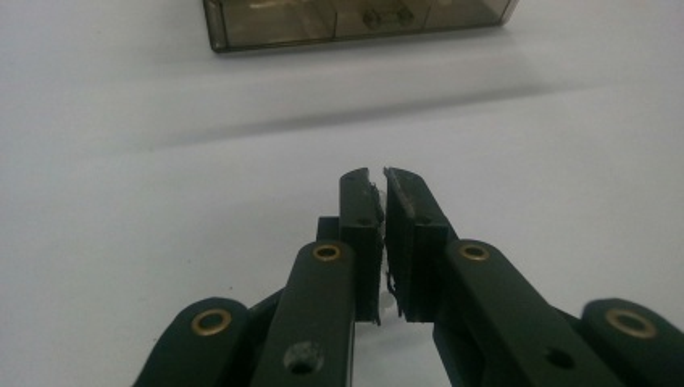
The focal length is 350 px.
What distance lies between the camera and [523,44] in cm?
27.6

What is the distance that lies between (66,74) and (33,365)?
160 mm

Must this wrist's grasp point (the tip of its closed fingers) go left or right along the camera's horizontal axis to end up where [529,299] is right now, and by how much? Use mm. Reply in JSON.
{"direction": "right", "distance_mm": 23}

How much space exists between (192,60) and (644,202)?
0.912 ft

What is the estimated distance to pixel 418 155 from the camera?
0.19 m

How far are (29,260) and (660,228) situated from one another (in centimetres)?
29.5

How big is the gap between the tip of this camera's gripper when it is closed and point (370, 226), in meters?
0.03

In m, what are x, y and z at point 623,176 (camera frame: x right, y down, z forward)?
(0.164, -0.010, 0.203)

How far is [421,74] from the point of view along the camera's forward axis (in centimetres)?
23.7

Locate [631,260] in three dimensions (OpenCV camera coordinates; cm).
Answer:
(14.1, 3.2, 16.9)

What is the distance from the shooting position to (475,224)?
6.74 inches

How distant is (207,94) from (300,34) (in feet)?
0.25

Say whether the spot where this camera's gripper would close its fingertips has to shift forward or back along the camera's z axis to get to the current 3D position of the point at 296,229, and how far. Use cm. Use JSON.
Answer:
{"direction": "forward", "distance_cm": 4.7}

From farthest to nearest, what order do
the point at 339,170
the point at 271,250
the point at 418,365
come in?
the point at 339,170, the point at 271,250, the point at 418,365

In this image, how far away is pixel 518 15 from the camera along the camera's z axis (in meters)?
0.30

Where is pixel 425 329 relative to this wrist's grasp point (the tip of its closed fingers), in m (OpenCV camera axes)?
(0.022, 0.051, 0.025)

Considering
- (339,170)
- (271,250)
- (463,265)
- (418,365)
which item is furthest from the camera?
(339,170)

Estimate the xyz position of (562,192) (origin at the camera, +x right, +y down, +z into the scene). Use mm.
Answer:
(120, -1, 190)

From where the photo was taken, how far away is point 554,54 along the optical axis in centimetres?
27.4

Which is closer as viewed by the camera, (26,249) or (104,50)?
(26,249)

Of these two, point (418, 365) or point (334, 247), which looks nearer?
point (334, 247)

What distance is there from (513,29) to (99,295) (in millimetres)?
331

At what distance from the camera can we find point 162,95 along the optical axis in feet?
0.65

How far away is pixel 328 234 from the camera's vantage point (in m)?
0.09

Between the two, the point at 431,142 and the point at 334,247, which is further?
the point at 431,142

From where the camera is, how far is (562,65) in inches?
10.43

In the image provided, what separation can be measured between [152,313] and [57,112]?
0.426 ft
